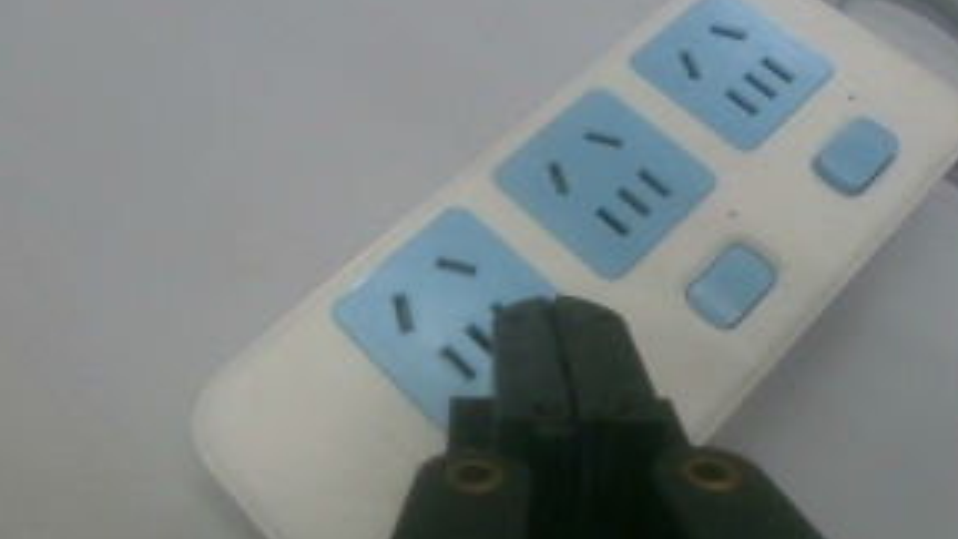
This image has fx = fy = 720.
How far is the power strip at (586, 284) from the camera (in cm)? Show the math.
Actual size ≈ 6.9 cm
Endpoints: (483, 158), (709, 434)
Size in pixels = √((709 - 483)² + (434 - 158)²) = 357 px
Distance = focal length × actual size / size in pixels = 720 × 6.9 / 357 = 13.9 cm
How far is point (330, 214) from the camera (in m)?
0.175
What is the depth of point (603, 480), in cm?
8.0
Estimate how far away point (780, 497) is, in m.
0.068
